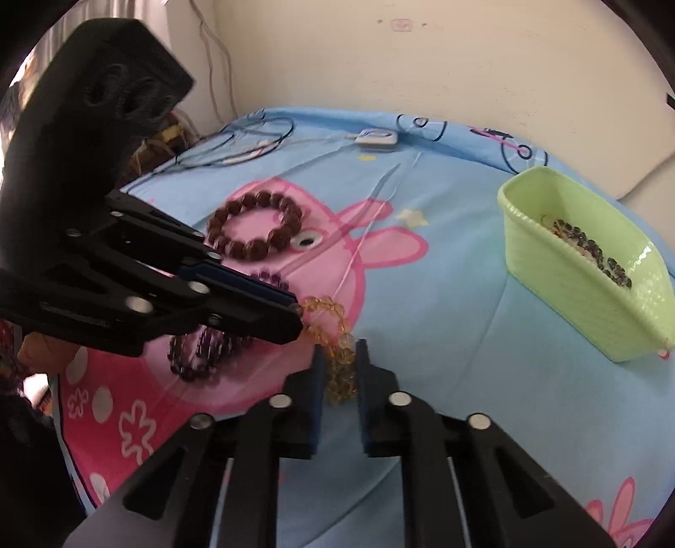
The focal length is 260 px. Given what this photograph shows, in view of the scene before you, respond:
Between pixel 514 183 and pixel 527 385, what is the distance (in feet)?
0.47

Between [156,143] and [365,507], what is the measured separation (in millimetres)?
873

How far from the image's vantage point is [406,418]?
70mm

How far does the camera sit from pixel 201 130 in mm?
580

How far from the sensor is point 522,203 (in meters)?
0.17

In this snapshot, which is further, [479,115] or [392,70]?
[392,70]

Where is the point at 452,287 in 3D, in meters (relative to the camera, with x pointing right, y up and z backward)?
(0.073, 0.000, -0.156)

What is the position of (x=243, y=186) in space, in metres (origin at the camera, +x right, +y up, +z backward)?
(-0.116, 0.123, -0.281)

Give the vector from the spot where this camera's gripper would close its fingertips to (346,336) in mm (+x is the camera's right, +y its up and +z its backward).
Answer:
(3, 11, -8)

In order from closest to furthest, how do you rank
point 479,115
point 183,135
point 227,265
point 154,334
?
1. point 154,334
2. point 227,265
3. point 479,115
4. point 183,135

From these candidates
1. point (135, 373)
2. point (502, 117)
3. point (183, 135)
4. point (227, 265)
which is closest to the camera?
point (135, 373)

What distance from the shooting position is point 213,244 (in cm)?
20.2

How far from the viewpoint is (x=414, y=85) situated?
30.6 centimetres

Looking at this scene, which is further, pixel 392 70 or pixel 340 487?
pixel 392 70

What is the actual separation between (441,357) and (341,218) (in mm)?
141

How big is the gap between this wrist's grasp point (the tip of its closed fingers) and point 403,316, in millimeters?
44

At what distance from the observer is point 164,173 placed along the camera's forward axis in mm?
392

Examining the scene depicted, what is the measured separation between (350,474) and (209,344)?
103 mm

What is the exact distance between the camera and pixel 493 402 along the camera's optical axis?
0.10 metres

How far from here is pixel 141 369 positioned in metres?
0.13

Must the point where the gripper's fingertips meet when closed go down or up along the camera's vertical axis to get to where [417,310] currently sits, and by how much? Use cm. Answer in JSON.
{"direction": "up", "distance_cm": 2.3}

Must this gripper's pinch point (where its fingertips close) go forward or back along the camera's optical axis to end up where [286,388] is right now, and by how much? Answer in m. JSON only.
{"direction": "back", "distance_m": 0.043}

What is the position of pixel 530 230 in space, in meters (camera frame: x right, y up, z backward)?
(0.110, 0.033, -0.116)

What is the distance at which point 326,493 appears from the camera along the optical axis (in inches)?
3.39

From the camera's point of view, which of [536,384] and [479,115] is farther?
[479,115]

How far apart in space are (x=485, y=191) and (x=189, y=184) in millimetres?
402

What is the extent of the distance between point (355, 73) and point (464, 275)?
426 mm
